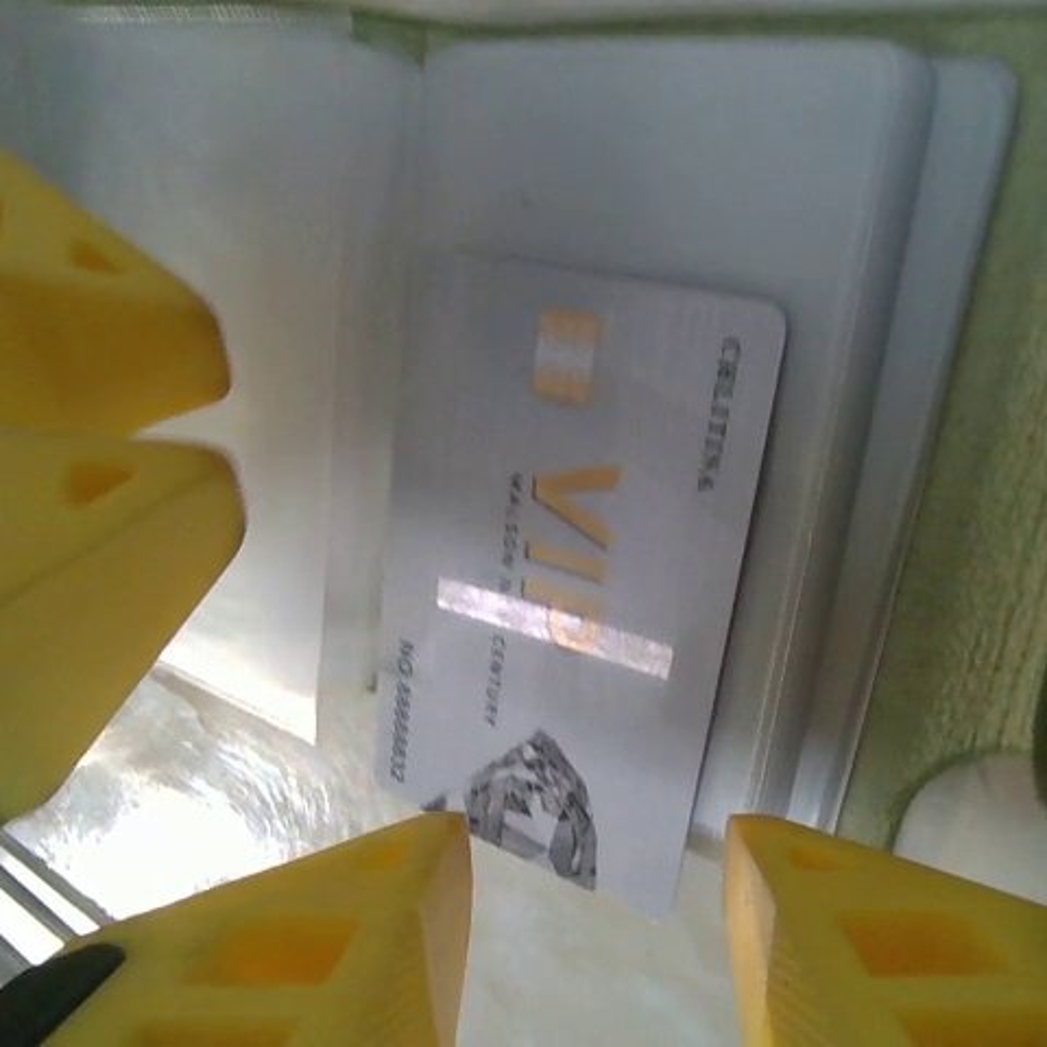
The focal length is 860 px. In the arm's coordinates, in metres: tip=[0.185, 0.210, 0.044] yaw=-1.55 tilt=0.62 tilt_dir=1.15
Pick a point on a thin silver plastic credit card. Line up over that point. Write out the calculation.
Thin silver plastic credit card: pixel (572, 590)
Spot straight below the gripper: (694, 773)
Offset right in the image ≈ -0.018 m
Offset up in the image ≈ 0.022 m
Image right, in the arm's axes = (cos(yaw), sin(yaw)) = (cos(-1.55), sin(-1.55)) = (0.021, -1.000)
Image up, in the arm's axes = (-sin(yaw), cos(yaw)) = (1.000, 0.021)
Move = offset right × image right + offset up × image up = -0.018 × (0.021, -1.000) + 0.022 × (1.000, 0.021) = (0.022, 0.018) m
Goal = tip + move = (0.185, 0.210) + (0.022, 0.018) = (0.207, 0.228) m
Length of the move = √(0.022² + 0.018²) = 0.028 m
Lined up already (within 0.02 m)? 0.028 ≥ 0.02, so no
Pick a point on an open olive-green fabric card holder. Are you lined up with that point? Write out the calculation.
Open olive-green fabric card holder: pixel (1008, 437)
Spot straight below the gripper: (694, 773)
Offset right in the image ≈ 0.034 m
Offset up in the image ≈ 0.045 m
Image right, in the arm's axes = (cos(yaw), sin(yaw)) = (cos(-1.55), sin(-1.55)) = (0.021, -1.000)
Image up, in the arm's axes = (-sin(yaw), cos(yaw)) = (1.000, 0.021)
Move = offset right × image right + offset up × image up = 0.034 × (0.021, -1.000) + 0.045 × (1.000, 0.021) = (0.046, -0.033) m
Goal = tip + move = (0.185, 0.210) + (0.046, -0.033) = (0.231, 0.177) m
Length of the move = √(0.046² + (-0.033)²) = 0.057 m
Lined up (within 0.02 m)? 0.057 ≥ 0.02, so no
